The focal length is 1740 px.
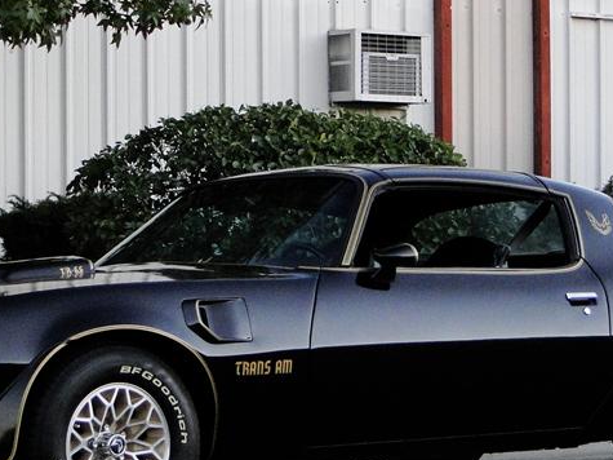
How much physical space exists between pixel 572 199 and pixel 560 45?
9.61 metres

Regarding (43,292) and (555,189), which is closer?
(43,292)

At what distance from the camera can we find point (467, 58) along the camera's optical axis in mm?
16681

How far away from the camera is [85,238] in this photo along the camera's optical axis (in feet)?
35.9

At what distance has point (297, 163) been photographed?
10823 mm

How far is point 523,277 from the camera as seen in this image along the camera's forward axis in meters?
7.57

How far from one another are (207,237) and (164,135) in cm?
372

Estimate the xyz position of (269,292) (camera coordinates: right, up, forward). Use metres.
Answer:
(-0.15, -0.25, 6.85)

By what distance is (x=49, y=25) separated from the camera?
10031 millimetres

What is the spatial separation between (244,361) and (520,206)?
75.8 inches

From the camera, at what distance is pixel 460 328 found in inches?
285

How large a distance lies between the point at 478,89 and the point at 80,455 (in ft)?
36.1

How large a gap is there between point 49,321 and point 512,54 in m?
11.3

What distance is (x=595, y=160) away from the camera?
1777 centimetres

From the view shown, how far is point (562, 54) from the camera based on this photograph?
57.0 feet

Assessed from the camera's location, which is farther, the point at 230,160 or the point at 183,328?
the point at 230,160

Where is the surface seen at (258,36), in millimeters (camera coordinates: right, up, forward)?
(-415, 1680, 15120)

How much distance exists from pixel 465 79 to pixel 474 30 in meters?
0.48

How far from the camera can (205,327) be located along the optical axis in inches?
261

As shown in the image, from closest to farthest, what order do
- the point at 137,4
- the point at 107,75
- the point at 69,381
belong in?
the point at 69,381 → the point at 137,4 → the point at 107,75

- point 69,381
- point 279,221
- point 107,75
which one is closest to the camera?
point 69,381

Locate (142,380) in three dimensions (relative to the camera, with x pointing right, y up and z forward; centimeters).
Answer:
(-60, -55, 640)

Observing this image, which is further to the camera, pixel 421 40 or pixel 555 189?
pixel 421 40
